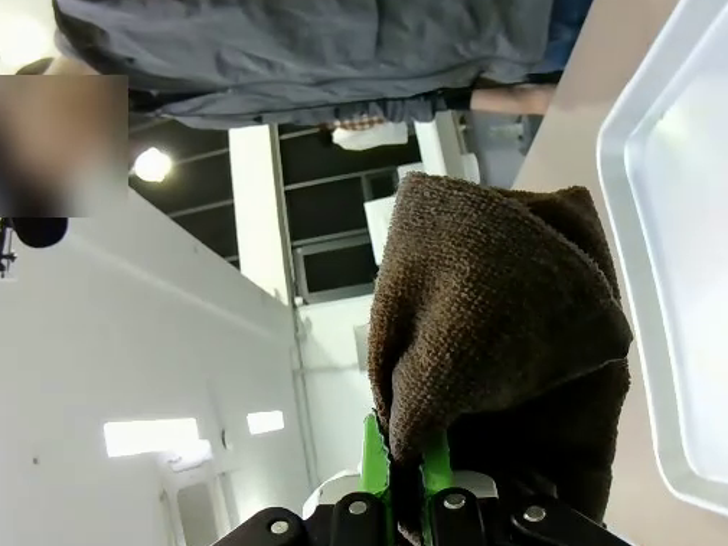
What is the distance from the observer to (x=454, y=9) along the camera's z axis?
0.547m

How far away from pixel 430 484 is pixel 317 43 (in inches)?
21.85

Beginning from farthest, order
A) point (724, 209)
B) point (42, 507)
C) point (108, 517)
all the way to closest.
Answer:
point (108, 517)
point (42, 507)
point (724, 209)

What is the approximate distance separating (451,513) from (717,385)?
0.383m

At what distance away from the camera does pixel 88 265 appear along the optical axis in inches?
99.85

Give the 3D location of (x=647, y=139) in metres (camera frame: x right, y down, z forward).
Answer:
(0.254, -0.123, 0.417)

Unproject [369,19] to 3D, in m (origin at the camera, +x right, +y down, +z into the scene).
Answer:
(0.004, -0.280, 0.537)

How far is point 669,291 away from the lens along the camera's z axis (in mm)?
424

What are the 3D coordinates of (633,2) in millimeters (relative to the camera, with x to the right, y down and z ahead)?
(232, -240, 377)

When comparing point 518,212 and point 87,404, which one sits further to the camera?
point 87,404

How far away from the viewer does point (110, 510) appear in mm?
2190

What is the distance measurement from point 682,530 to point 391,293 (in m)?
0.508

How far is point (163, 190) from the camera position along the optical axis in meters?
6.056

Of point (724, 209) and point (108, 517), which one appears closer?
point (724, 209)

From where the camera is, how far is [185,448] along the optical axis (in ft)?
10.230

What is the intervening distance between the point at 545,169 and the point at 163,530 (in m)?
2.804

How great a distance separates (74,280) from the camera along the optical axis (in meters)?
2.390

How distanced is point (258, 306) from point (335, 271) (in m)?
1.447

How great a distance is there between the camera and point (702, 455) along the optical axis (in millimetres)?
381

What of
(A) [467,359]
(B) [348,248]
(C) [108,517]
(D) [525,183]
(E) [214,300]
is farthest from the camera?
(B) [348,248]

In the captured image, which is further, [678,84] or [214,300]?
[214,300]

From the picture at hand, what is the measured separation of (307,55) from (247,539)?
0.575 meters

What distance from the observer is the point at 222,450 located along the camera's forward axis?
3616 mm
